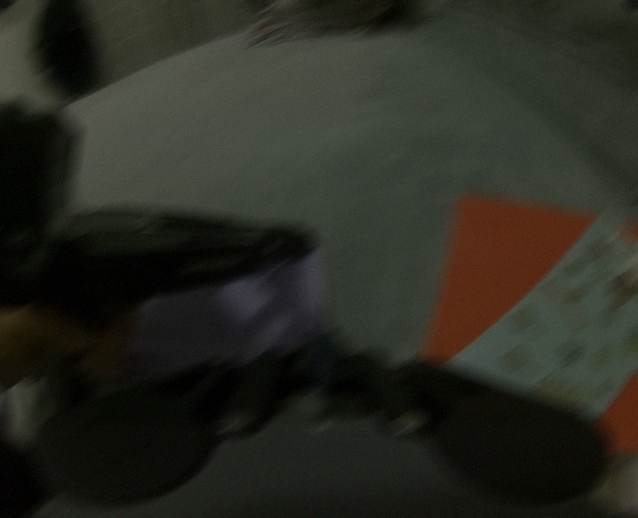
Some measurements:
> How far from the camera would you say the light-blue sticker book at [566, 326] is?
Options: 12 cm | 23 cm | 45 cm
12 cm
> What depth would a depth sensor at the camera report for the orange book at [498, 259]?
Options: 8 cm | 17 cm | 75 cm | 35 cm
17 cm
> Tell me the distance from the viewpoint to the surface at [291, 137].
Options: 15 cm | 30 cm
30 cm
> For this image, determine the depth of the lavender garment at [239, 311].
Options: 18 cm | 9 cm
18 cm
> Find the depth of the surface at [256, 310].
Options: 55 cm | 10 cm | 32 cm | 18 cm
18 cm
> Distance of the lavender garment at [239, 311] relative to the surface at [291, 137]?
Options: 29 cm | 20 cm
20 cm
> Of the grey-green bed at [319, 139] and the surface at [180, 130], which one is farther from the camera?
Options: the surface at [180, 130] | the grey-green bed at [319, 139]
the surface at [180, 130]
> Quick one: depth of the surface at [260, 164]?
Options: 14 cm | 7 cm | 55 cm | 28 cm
28 cm
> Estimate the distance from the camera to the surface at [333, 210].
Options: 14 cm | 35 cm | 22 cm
22 cm
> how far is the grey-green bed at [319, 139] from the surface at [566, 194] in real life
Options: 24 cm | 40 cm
24 cm
